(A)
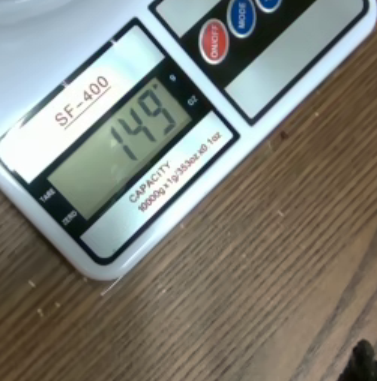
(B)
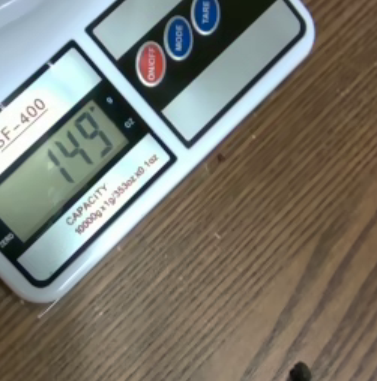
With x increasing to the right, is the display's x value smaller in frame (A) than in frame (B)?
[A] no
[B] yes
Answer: A
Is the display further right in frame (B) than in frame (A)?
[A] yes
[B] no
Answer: B
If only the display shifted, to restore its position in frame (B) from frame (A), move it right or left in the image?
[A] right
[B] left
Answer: B
